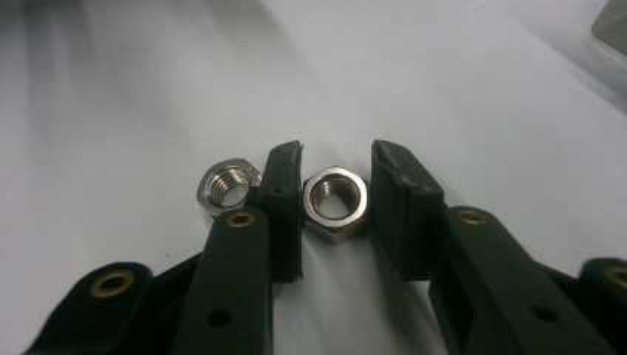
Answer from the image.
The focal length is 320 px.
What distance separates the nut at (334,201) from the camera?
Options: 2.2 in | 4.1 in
4.1 in
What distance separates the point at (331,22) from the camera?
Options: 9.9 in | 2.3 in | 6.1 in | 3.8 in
6.1 in
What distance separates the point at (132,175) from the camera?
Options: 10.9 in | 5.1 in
5.1 in
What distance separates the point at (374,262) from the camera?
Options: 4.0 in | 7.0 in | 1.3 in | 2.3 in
4.0 in
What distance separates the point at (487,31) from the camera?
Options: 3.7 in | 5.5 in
5.5 in
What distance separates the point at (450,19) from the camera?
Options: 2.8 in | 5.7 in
5.7 in
